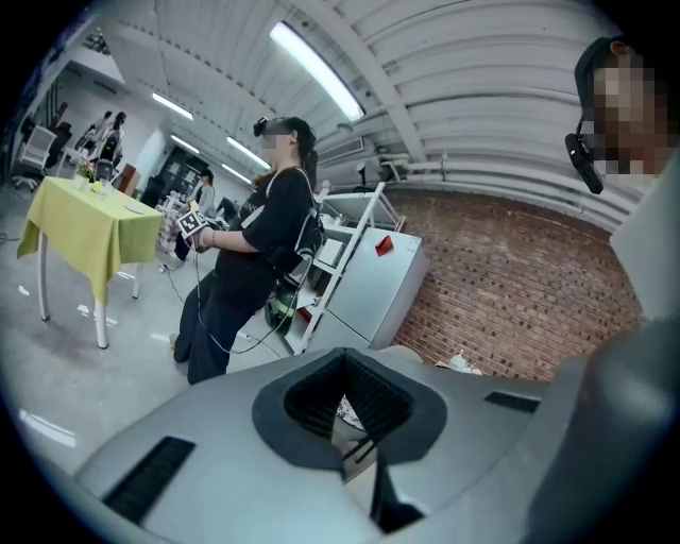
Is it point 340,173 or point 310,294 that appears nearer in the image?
point 310,294

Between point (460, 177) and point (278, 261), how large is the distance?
6.319 feet

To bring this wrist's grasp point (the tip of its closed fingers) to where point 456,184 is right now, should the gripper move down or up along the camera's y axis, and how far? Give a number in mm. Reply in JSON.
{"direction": "up", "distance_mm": 1002}

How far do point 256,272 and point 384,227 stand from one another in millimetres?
1771

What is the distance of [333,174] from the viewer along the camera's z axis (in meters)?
2.669

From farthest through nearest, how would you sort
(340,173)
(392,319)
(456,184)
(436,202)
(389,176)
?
(340,173) → (389,176) → (436,202) → (456,184) → (392,319)

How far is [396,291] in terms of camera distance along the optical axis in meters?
1.098

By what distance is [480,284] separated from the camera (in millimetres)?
1220

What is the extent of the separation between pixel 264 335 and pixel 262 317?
1.398 ft

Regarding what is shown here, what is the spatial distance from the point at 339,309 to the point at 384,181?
77.45 inches

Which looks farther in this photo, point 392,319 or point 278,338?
point 278,338

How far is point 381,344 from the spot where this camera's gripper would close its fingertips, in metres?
1.368

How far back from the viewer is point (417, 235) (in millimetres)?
1781

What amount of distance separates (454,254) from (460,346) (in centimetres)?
89.6

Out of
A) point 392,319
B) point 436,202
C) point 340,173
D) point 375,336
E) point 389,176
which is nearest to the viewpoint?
point 375,336

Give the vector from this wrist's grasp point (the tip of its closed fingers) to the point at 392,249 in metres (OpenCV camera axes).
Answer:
(0.370, -0.221, 1.104)

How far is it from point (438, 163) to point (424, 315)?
1.600 meters

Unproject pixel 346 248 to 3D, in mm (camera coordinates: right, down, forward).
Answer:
(27, -204, 1440)

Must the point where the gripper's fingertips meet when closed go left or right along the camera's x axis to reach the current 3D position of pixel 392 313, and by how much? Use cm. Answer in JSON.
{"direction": "right", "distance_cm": 37.1}

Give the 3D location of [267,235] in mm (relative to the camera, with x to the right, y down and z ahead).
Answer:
(-274, -126, 536)

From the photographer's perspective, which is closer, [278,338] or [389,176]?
[278,338]

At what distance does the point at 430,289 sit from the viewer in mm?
1504

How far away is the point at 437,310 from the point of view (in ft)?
4.591

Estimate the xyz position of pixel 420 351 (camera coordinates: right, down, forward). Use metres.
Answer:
(0.728, 0.771, 1.362)

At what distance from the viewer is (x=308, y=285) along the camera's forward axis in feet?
6.456

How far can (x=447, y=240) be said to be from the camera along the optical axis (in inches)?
60.56

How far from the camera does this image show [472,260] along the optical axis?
132.5 centimetres
